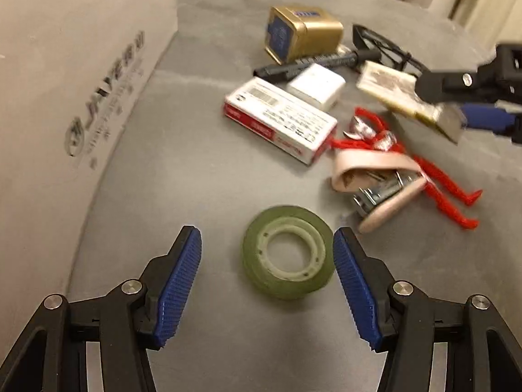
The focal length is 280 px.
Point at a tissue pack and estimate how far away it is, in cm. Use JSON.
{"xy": [398, 96], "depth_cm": 17.0}
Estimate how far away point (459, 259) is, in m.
0.14
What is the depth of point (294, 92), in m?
0.19
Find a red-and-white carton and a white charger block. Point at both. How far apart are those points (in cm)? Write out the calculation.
Red-and-white carton: pixel (282, 121), depth ≈ 17.4 cm
White charger block: pixel (316, 85), depth ≈ 19.7 cm
Gap in the image plane ≈ 4.0 cm
Depth gap = 19.7 − 17.4 = 2.3 cm
Distance = √(gap in the image plane² + depth gap²) = √(4.0² + 2.3²) = 4.6 cm
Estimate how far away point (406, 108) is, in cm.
16.5
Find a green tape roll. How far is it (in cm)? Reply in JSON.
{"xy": [289, 251], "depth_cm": 13.8}
